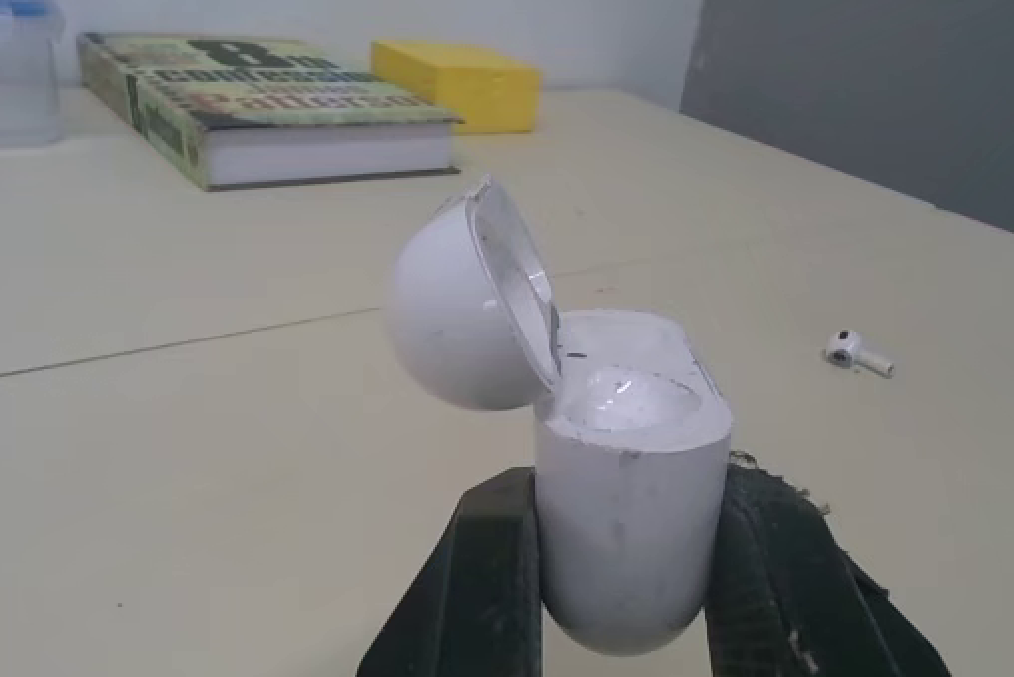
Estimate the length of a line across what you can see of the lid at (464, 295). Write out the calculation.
True size ≈ 2.1 cm
Edges: (435, 216), (507, 408)
Apparent size = √((507 - 435)² + (408 - 216)²) = 205 px
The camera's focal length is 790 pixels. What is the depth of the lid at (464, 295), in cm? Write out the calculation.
Distance = focal length · true size / apparent size = 790 · 2.1 / 205 = 8.1 cm
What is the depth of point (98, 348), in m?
0.269
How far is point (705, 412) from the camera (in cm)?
8.0
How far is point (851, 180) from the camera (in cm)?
67.1
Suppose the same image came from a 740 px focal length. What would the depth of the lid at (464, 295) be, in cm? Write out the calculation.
Distance = focal length · true size / apparent size = 740 · 2.1 / 205 = 7.6 cm
